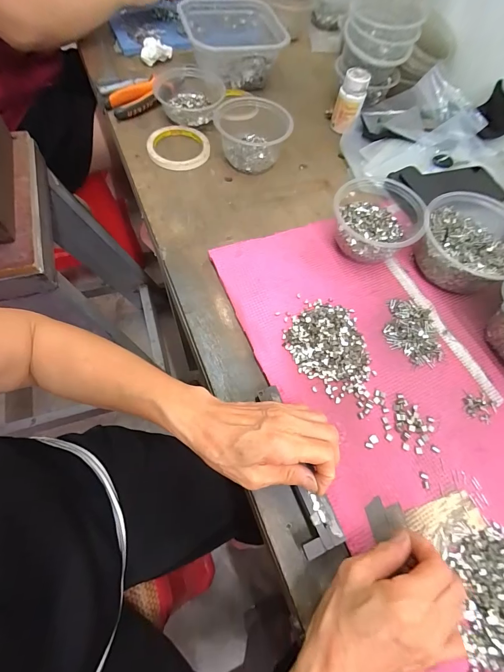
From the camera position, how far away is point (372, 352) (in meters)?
0.38

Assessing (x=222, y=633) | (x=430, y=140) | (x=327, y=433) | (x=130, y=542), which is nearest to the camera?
(x=327, y=433)

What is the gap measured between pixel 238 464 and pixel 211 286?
233mm

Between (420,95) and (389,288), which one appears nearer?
(389,288)

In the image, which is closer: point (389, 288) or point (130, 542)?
point (389, 288)

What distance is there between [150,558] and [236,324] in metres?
0.39

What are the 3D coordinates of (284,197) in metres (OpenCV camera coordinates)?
(0.050, -0.213, 0.494)

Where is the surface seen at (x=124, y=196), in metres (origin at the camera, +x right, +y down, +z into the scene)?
(-0.445, -0.488, 1.125)

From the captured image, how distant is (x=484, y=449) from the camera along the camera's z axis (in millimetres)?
341

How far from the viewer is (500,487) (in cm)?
32.5

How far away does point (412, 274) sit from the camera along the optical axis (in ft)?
1.45

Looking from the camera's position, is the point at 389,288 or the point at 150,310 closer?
the point at 389,288

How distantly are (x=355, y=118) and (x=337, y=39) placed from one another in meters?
0.34

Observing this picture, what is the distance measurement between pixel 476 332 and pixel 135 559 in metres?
0.57

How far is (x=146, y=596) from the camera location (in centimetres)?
47.3

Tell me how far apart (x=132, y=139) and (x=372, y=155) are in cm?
39.3

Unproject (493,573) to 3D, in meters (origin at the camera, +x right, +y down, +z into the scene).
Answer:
(0.214, 0.210, 0.285)

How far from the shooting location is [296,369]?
36.4 centimetres

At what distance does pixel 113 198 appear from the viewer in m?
1.06

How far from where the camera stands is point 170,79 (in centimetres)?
56.4

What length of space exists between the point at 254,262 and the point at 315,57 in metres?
0.58

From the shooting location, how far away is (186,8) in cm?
56.3

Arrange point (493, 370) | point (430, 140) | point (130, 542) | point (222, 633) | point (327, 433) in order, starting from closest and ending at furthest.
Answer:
point (327, 433)
point (493, 370)
point (130, 542)
point (430, 140)
point (222, 633)
